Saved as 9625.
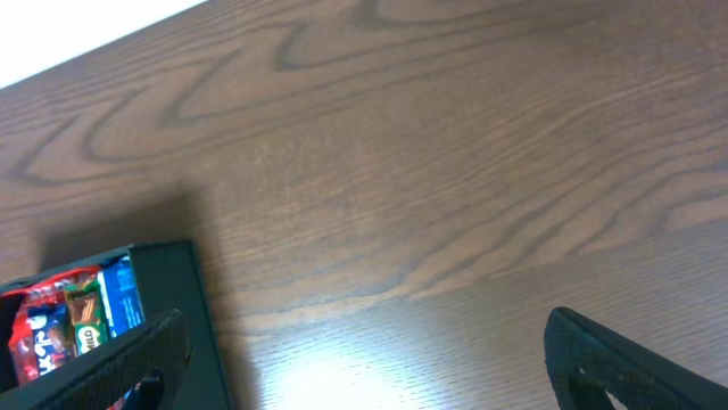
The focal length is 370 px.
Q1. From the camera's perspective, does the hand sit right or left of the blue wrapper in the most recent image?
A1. Right.

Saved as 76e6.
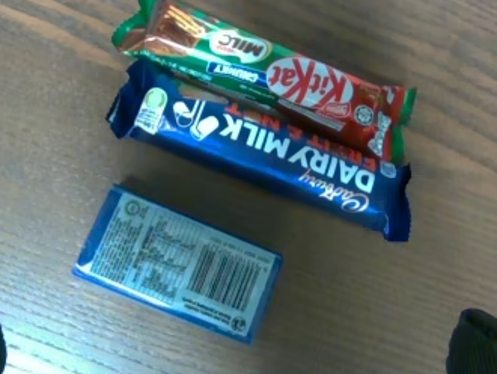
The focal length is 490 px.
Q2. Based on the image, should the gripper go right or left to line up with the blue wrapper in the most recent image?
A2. Left.

